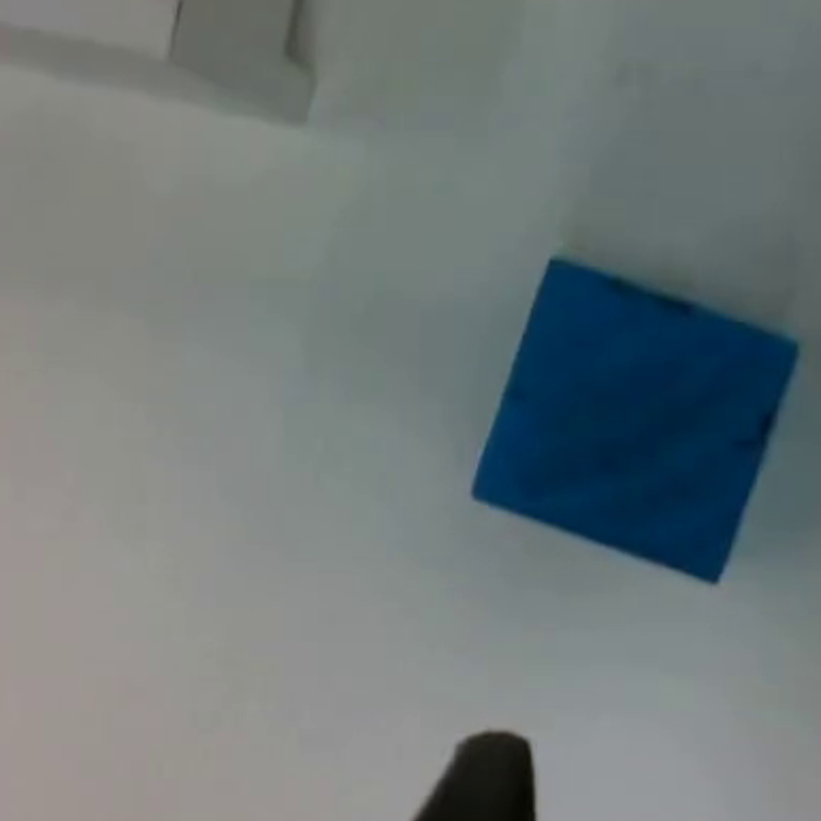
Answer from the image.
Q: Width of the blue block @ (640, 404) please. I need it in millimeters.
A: 48 millimeters
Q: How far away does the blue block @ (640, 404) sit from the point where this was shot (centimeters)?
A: 23.7 centimeters
